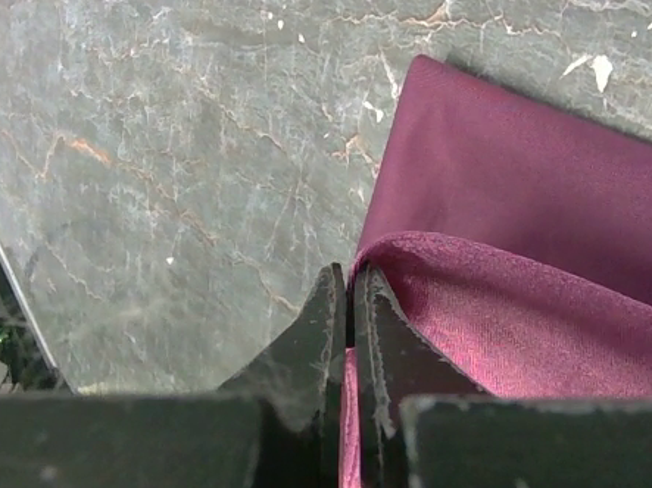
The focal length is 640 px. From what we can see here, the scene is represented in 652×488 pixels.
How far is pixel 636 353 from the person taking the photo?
135mm

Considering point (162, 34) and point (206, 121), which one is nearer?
point (206, 121)

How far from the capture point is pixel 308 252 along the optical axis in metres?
0.230

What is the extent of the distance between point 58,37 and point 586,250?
1.168 feet

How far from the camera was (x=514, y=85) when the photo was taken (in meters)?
0.161

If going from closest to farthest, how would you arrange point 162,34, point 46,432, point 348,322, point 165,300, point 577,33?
point 46,432 → point 348,322 → point 577,33 → point 162,34 → point 165,300

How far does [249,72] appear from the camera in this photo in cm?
24.7

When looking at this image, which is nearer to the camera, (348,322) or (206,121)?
(348,322)

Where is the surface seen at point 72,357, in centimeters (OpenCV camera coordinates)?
(-16.2, 7.3, 42.1)

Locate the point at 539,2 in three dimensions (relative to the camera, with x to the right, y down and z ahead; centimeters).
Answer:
(5.3, -6.0, 15.3)

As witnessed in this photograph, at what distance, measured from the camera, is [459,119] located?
167 mm

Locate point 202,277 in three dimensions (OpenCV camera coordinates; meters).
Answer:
(-0.055, 0.014, 0.289)

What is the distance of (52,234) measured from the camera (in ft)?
1.408

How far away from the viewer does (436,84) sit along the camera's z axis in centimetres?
17.3

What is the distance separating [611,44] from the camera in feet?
0.462

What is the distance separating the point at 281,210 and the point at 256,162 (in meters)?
0.024

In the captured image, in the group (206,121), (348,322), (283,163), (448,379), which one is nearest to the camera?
(448,379)

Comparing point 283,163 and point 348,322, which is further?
point 283,163

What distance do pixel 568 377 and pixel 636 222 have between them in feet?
0.133

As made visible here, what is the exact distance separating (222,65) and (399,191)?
0.377 ft

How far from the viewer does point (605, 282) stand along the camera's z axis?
0.142 metres

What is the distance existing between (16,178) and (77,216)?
118 mm

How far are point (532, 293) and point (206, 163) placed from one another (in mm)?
169
